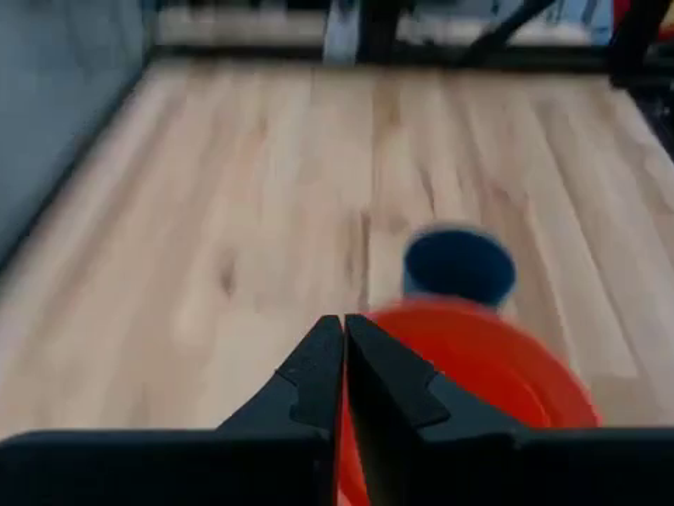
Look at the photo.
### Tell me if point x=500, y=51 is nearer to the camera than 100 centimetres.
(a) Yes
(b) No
a

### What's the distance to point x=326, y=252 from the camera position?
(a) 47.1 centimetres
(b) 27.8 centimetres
a

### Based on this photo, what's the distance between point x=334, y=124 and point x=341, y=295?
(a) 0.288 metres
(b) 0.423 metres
a

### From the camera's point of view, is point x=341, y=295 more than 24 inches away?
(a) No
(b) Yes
a

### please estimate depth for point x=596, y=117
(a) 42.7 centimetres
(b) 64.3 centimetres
b

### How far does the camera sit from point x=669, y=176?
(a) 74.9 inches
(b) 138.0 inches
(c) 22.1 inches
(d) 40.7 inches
c

